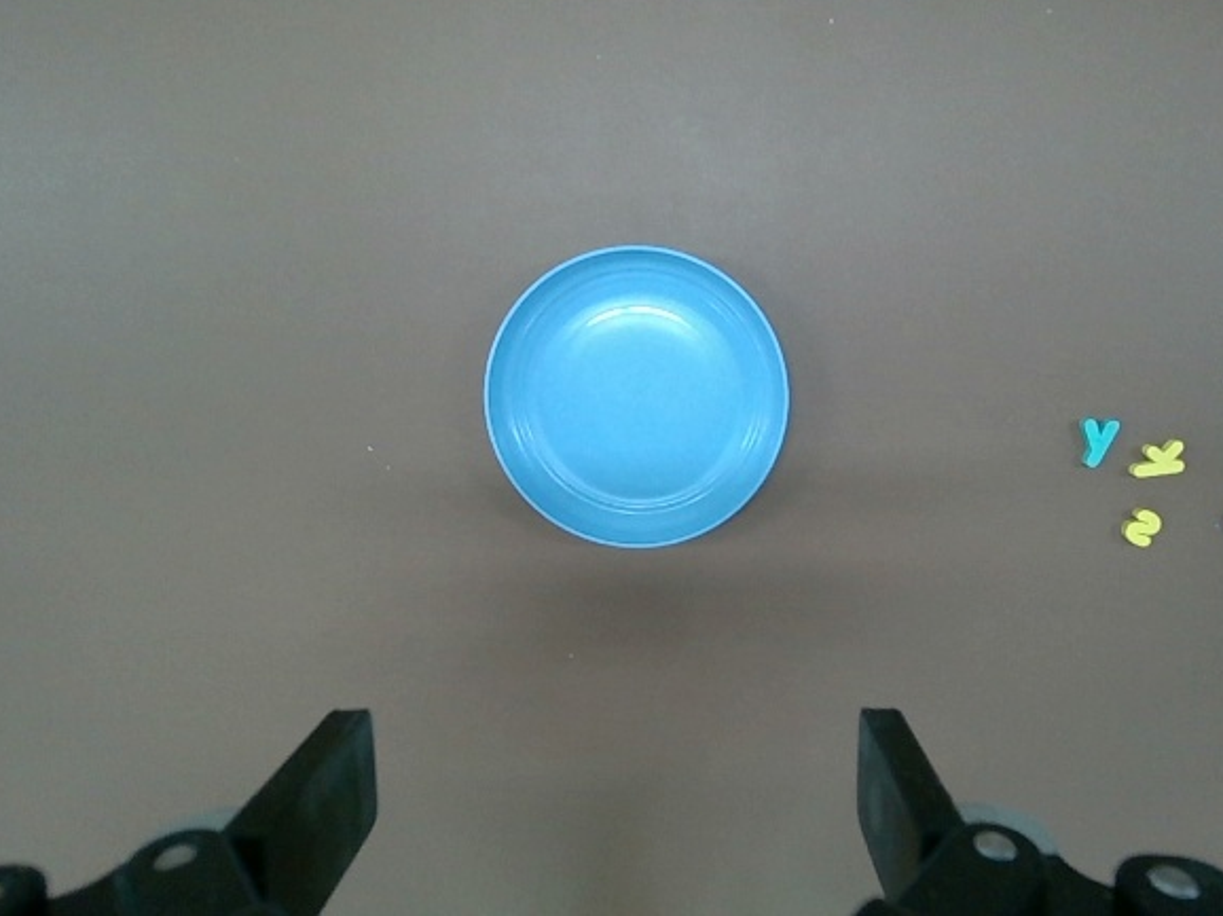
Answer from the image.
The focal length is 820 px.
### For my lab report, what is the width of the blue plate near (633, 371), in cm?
About 19.6 cm.

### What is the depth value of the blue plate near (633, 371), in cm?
About 54.7 cm.

